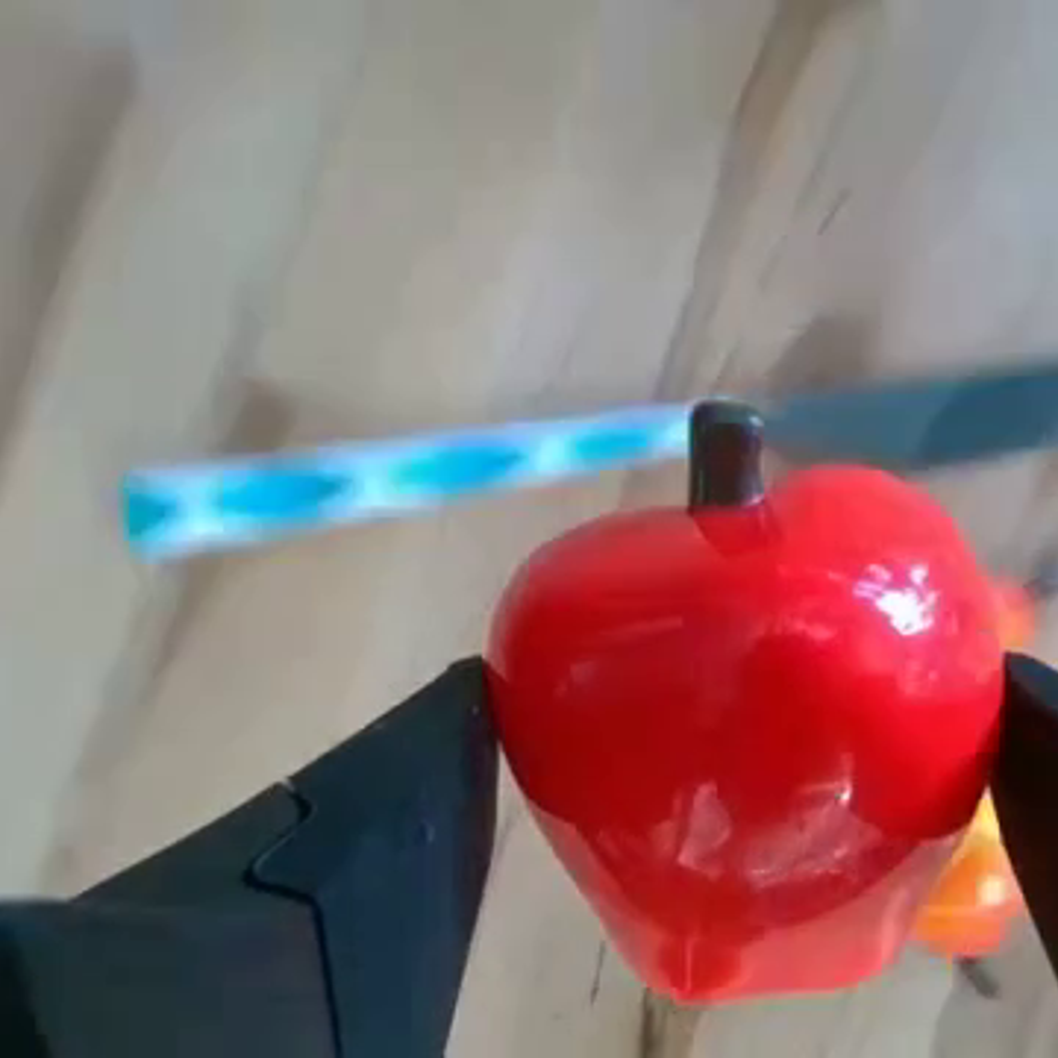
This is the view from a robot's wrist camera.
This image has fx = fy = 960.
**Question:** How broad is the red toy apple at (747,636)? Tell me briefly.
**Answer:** The physical width of the red toy apple at (747,636) comes out to 5.2 centimetres.

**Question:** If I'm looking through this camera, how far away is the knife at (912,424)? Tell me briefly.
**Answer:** Seen from the camera, the knife at (912,424) lies at a depth of 18.8 centimetres.

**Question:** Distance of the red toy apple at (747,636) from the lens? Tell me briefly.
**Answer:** The range from the camera to the red toy apple at (747,636) is 8.4 centimetres.

